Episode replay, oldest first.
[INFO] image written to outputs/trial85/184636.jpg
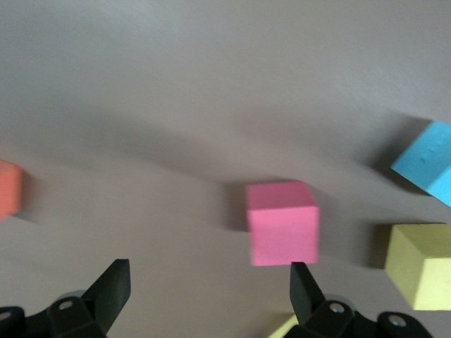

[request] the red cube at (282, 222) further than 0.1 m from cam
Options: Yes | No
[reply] Yes
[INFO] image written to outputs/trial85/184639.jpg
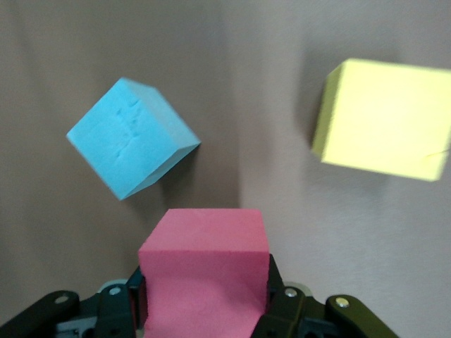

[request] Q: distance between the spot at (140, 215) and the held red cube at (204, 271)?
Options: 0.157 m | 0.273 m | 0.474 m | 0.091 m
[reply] 0.157 m
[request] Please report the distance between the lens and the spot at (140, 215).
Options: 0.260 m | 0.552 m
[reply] 0.260 m
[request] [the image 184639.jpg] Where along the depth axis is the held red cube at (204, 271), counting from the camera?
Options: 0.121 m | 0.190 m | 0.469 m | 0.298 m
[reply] 0.121 m
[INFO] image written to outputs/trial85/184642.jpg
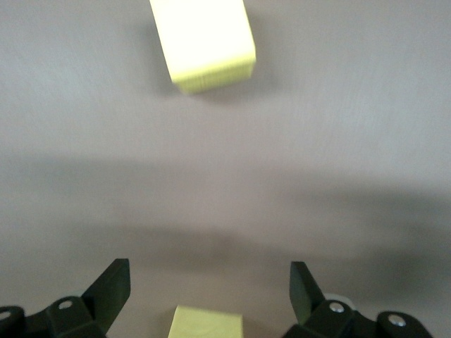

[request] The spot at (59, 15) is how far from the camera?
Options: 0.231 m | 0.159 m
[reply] 0.231 m
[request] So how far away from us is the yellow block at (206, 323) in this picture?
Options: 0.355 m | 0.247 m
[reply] 0.247 m
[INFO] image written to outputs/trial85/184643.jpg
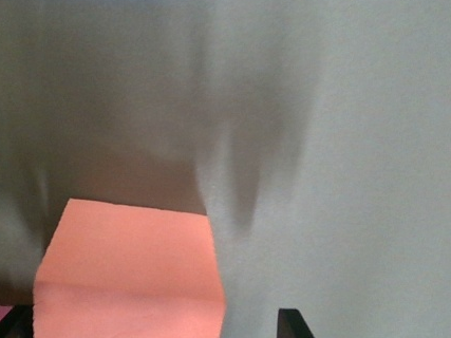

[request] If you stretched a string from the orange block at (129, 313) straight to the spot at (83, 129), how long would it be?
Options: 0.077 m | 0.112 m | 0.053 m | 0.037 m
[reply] 0.077 m
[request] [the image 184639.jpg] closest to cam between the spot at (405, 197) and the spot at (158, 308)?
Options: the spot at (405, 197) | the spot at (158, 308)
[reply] the spot at (158, 308)
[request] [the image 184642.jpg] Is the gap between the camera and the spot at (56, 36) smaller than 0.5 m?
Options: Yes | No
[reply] Yes
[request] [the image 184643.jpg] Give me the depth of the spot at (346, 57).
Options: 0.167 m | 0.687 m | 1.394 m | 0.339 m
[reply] 0.167 m
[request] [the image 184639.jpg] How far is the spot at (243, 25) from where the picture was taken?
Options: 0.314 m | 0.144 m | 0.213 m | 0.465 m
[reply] 0.213 m
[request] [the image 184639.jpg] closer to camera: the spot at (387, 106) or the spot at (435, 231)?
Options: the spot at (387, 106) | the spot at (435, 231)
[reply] the spot at (387, 106)
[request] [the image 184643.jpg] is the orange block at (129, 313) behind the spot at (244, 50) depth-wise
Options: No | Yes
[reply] No
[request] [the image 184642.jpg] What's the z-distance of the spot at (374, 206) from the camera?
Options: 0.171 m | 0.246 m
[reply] 0.246 m
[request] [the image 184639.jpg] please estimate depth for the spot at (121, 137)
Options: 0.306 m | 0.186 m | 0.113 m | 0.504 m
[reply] 0.186 m
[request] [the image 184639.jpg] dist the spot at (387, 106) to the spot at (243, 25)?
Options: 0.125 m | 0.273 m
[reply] 0.125 m
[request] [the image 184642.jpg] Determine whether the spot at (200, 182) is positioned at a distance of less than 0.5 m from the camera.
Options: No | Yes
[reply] Yes
